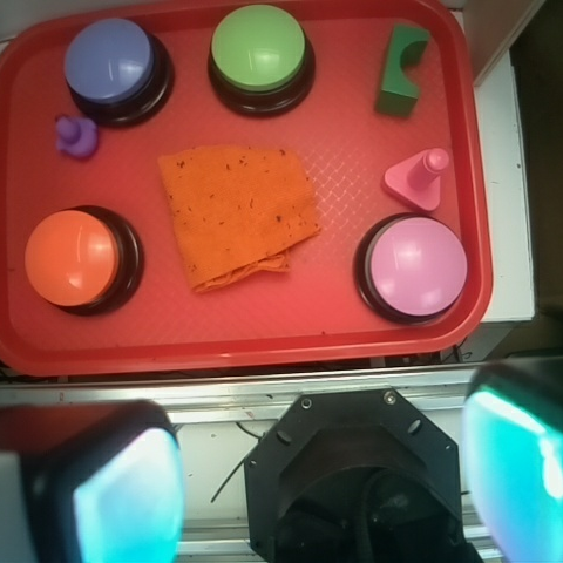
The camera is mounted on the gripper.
Check whether the cloth measures more than 6 centimeters from side to side.
yes
How far is it from the orange button near (x=76, y=259) over to the cloth near (x=238, y=214)? I need it in centimeters. Reply in plain English.
Straight-line distance, the orange button to the cloth: 11.7 centimeters.
